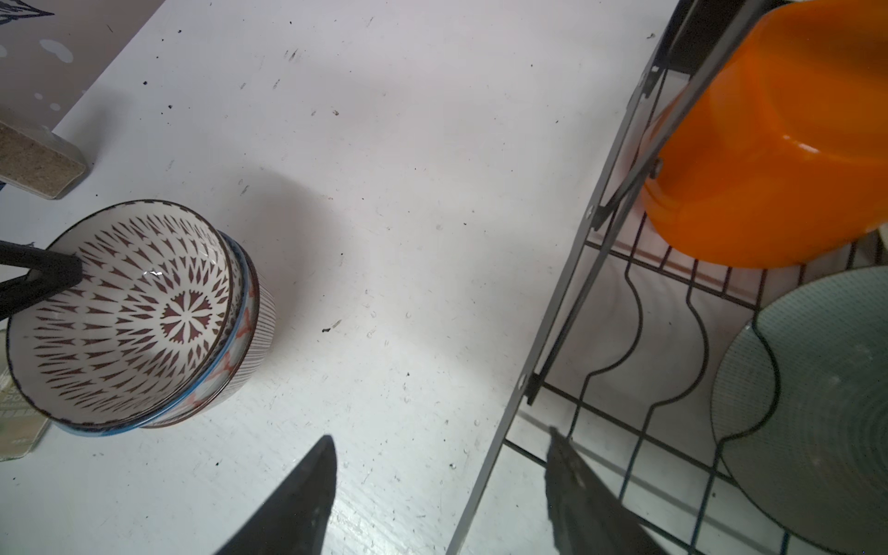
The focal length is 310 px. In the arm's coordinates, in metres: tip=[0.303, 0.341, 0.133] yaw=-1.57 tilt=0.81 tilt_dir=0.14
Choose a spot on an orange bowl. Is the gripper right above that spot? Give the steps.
Orange bowl: pixel (769, 144)
Where the gripper would land: (465, 417)
Gap right in the image: about 0.139 m
Gap up in the image: about 0.108 m
Image right, in the arm's axes = (cos(yaw), sin(yaw)) = (cos(-1.57), sin(-1.57)) = (0.001, -1.000)
Image up, in the arm's axes = (-sin(yaw), cos(yaw)) = (1.000, 0.001)
Move = gap right * image right + gap up * image up = 0.139 * (0.001, -1.000) + 0.108 * (1.000, 0.001) = (0.108, -0.139) m
Goal = tip + move = (0.303, 0.341) + (0.108, -0.139) = (0.411, 0.202) m
Length of the move = sqrt(0.108^2 + (-0.139)^2) = 0.176 m
Lined up (within 0.02 m)? 0.176 >= 0.02, so no
